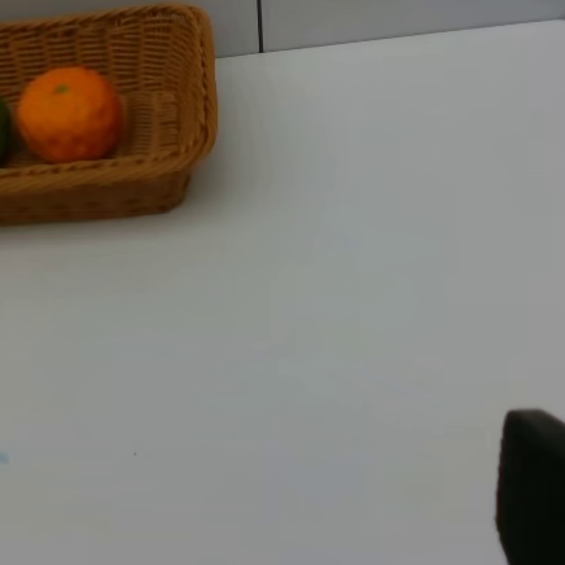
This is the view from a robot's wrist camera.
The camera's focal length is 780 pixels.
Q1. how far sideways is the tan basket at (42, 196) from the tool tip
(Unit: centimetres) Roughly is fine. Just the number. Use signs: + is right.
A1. -10

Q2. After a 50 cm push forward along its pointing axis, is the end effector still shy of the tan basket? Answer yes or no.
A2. no

